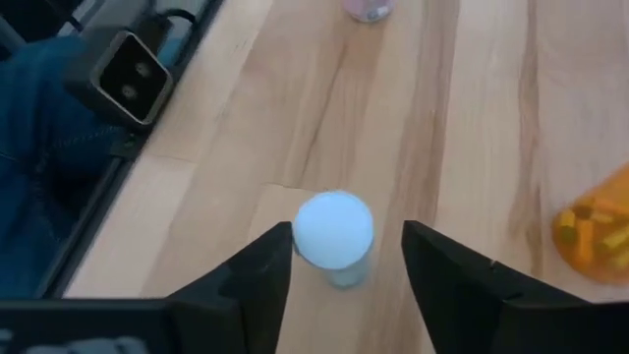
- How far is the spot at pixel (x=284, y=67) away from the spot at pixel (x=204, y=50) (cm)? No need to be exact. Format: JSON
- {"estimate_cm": 7}
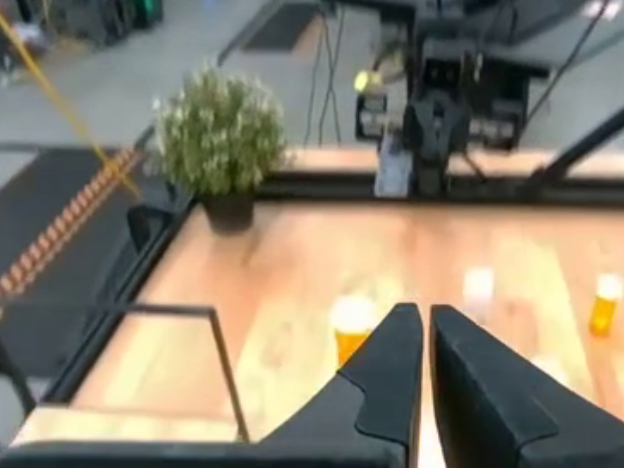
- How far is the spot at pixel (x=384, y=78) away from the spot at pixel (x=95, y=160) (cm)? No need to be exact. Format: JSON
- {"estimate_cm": 252}
